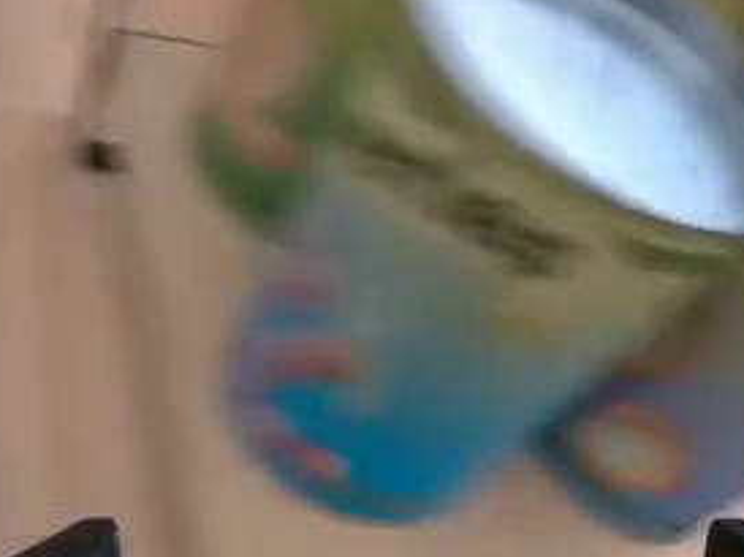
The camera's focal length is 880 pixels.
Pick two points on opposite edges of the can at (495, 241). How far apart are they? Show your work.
Real span ≈ 6.5 cm
Edge pixels: (318, 162), (667, 319)
Apparent span = √((667 − 318)² + (319 − 162)²) = 383 px
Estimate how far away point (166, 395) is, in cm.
19.5
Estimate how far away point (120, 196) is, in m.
0.274
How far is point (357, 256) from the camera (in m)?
0.151
